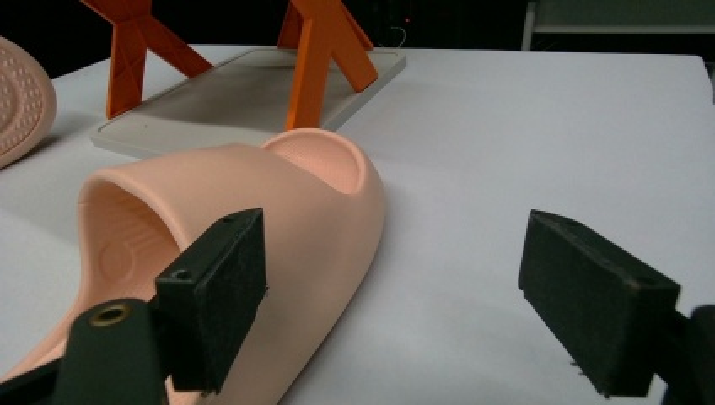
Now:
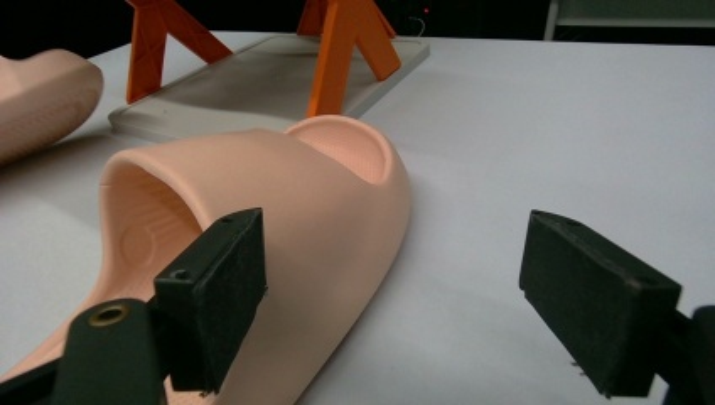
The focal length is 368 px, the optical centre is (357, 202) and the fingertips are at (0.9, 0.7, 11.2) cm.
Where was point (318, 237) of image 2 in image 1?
[294, 247]
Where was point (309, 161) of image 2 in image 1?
[285, 174]
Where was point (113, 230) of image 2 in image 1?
[92, 246]
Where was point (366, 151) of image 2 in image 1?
[341, 162]
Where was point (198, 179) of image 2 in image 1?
[174, 196]
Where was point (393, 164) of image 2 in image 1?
[368, 174]
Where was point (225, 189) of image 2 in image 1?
[201, 205]
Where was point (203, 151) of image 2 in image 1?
[178, 167]
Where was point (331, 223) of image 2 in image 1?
[306, 233]
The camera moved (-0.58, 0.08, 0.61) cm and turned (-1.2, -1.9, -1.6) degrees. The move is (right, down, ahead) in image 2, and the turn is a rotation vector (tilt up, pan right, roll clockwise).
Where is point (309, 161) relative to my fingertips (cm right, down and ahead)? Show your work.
Same point in image 1: (285, 174)
Lens distortion: small
Corrected for the turn = (285, 174) rotated by (1.2, 1.9, 1.6) degrees = (298, 165)
Parallax in x = 298 - 309 = -11 px
Pixels from centre = 298 - 357 = -59 px
Depth = (focal length * move right - pixels from centre * move ahead) / parallax = (368 * (-0.58) - (-59) * 0.61) / (-11) = (-213.44 - (-35.99)) / (-11) = -177.45 / (-11) = 16.1 cm
Right of the camera = (x - centre x) * depth / focal length = (309 - 357) * 16.1 / 368 = -2.1 cm
Down from the camera = (y - centre y) * depth / focal length = (161 - 202) * 16.1 / 368 = -1.8 cm
Offset = (right, down, depth) - fingertips = (-2.1, -1.8, 16.1) - (0.9, 0.7, 11.2) = (-3.0, -2.5, 4.9) cm
If I closed now, would that point be between the fingertips? no
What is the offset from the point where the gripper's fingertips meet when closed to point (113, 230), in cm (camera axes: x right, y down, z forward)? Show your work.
Same point in image 1: (92, 246)
Lens distortion: small
Corrected for the turn = (92, 246) rotated by (1.2, 1.9, 1.6) degrees = (110, 230)
Parallax in x = 110 - 113 = -3 px, too small to triangulate
Depth by eye ≈ 15.0 cm
Right of the camera = (x - centre x) * depth / focal length = (113 - 357) * 15.0 / 368 = -9.9 cm
Down from the camera = (y - centre y) * depth / focal length = (230 - 202) * 15.0 / 368 = 1.1 cm
Offset = (right, down, depth) - fingertips = (-9.9, 1.1, 15.0) - (0.9, 0.7, 11.2) = (-10.8, 0.4, 3.8) cm
If I closed now, would that point be between the fingertips? no
